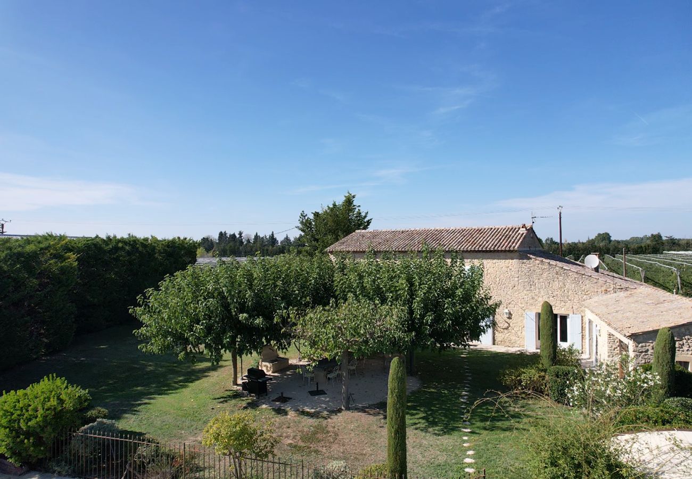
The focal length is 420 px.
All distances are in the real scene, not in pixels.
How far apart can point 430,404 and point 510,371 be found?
3436 millimetres

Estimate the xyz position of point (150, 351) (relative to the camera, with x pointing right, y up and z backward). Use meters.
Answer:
(-7.38, -4.23, -15.76)

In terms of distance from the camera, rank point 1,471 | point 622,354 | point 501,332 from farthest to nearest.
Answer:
1. point 501,332
2. point 622,354
3. point 1,471

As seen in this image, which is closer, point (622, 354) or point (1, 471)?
point (1, 471)

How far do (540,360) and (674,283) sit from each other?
731 inches

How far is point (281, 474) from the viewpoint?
9.72 meters

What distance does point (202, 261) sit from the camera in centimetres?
4441

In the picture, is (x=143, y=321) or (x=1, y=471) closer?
(x=1, y=471)

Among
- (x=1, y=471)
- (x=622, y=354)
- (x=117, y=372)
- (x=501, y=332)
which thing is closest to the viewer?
(x=1, y=471)

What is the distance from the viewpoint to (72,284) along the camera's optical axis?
2194cm

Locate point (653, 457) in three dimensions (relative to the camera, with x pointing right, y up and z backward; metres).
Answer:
(5.32, -3.78, -7.23)

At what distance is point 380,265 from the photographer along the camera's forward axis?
52.4 feet

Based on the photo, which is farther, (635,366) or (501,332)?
(501,332)

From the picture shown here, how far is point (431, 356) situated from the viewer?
835 inches

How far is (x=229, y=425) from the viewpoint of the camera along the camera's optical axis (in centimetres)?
859

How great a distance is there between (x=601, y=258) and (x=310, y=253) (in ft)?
117

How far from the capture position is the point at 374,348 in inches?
488

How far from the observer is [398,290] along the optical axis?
1459 centimetres

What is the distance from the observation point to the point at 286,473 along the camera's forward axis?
984cm

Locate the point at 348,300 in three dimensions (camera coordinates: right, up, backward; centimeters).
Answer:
(8, -204, -1389)

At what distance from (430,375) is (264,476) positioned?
9.58m

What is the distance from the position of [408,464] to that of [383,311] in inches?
172

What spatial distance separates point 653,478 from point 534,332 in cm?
1508
